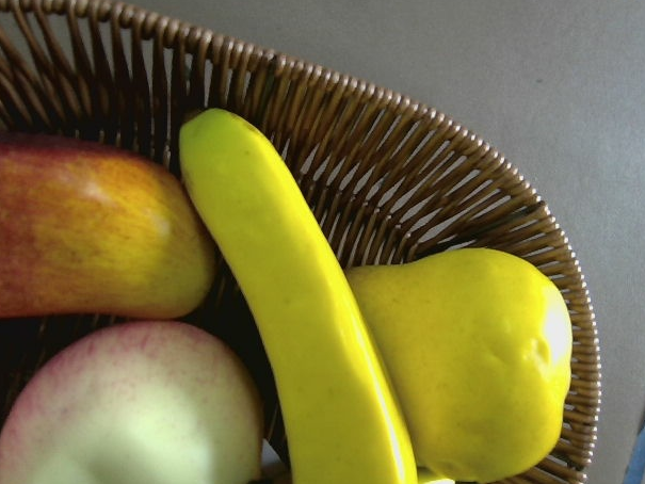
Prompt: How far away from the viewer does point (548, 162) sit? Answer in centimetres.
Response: I'd estimate 23 centimetres.

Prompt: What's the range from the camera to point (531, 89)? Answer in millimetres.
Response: Estimated at 223 millimetres.

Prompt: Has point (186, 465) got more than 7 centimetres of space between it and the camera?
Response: Yes

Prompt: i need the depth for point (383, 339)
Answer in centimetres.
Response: I'd estimate 15 centimetres.

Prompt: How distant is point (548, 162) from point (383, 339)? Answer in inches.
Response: I'd say 5 inches.

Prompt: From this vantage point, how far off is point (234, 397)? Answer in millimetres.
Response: Point (234, 397) sits about 142 millimetres away.

